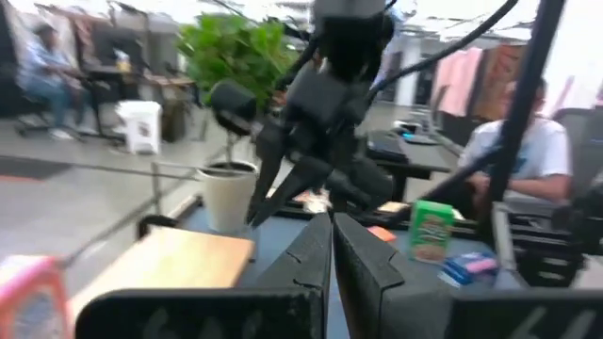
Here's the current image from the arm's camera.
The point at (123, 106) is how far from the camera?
Approx. 3.40m
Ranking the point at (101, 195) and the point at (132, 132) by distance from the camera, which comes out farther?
The point at (132, 132)
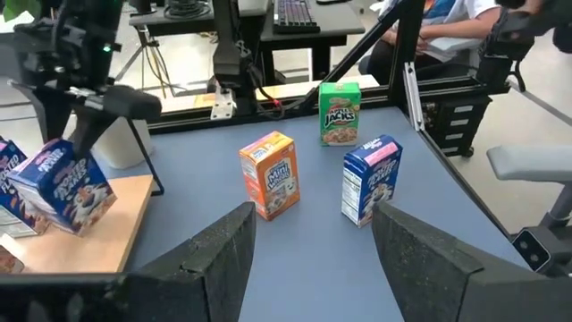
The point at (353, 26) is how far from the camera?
Approx. 0.97m
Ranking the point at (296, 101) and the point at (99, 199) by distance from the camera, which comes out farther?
The point at (296, 101)
